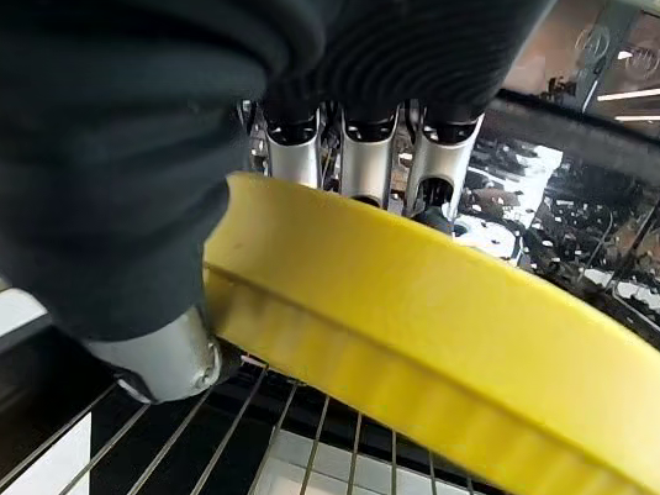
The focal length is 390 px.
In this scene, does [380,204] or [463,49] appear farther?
[380,204]

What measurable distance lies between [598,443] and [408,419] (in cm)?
3.7

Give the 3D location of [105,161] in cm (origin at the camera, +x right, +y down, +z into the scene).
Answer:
(-2.8, -1.1, 5.0)

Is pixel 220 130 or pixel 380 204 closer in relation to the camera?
pixel 220 130

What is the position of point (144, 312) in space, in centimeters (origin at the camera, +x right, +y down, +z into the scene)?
(-3.4, 1.2, 7.0)

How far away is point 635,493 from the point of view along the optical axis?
7.9 centimetres

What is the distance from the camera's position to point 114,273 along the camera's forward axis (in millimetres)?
61

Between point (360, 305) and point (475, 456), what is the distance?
0.138 ft

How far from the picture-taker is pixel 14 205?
0.051m

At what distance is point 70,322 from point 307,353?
0.153ft

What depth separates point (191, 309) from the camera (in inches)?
3.13

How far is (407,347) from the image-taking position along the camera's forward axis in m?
0.080

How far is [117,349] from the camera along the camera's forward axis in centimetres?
7.7

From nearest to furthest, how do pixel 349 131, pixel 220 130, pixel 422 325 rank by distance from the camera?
pixel 220 130 < pixel 422 325 < pixel 349 131

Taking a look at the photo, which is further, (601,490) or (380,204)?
(380,204)

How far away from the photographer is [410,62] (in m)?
0.077

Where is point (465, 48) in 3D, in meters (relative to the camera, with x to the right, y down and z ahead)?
(0.024, -0.036, 0.072)

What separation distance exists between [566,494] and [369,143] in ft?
0.342

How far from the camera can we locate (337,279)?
87 millimetres

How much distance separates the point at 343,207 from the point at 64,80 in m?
0.059

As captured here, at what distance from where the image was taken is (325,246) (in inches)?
3.54

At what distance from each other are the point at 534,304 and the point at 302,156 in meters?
0.079

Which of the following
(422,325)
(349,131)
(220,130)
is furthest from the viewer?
(349,131)
